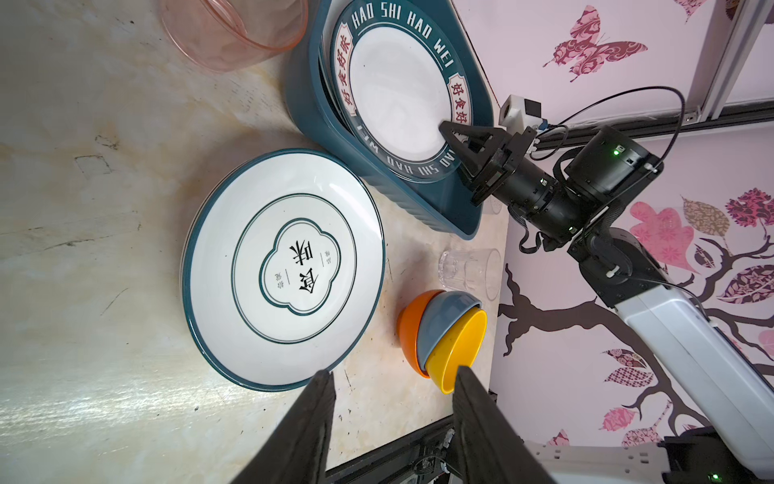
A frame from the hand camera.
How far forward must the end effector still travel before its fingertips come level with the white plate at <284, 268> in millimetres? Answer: 151 mm
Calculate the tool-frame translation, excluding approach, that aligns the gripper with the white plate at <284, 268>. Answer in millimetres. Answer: Left by 96 mm and down by 55 mm
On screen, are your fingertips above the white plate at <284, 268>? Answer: No
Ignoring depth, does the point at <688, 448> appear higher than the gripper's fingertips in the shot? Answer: No
